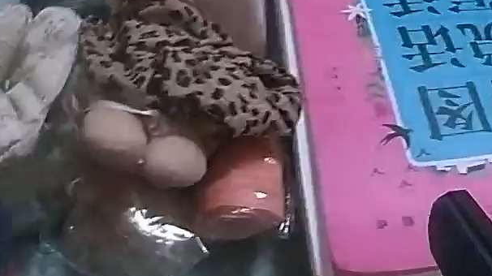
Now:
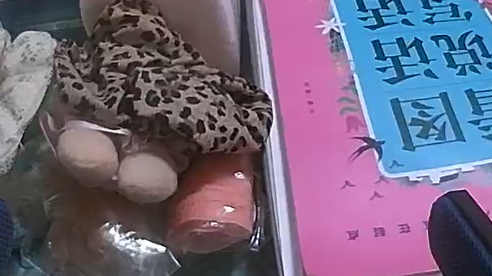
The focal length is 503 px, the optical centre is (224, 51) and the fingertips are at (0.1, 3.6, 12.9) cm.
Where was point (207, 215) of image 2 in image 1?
[237, 201]
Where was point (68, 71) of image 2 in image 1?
[95, 49]
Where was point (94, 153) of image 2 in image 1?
[121, 135]
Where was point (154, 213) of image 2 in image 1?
[181, 197]
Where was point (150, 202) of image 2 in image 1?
[178, 186]
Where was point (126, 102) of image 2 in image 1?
[154, 82]
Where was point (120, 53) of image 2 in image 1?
[148, 31]
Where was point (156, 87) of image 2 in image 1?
[186, 67]
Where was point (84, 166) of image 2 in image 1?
[110, 147]
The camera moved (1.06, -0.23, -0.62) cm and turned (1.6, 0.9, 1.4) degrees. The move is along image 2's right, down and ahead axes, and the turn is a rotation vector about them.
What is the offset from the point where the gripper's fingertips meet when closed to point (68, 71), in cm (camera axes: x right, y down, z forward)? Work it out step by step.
In image 1: (95, 49)
Lens distortion: too large to triangulate
Depth ≈ 19.9 cm
Right of the camera ≈ -6.4 cm
Down from the camera ≈ 0.8 cm
Offset = (right, down, depth) − fingertips = (-6.4, 0.8, 19.9) − (0.1, 3.6, 12.9) = (-6.5, -2.8, 7.0) cm
Is that point where the fingertips would close? no
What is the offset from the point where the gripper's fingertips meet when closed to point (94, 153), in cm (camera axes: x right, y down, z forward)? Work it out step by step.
In image 1: (121, 135)
Lens distortion: too large to triangulate
Depth ≈ 18.2 cm
Right of the camera ≈ -4.9 cm
Down from the camera ≈ 3.8 cm
Offset = (right, down, depth) − fingertips = (-4.9, 3.8, 18.2) − (0.1, 3.6, 12.9) = (-5.0, 0.2, 5.3) cm
Is that point where the fingertips would close? no
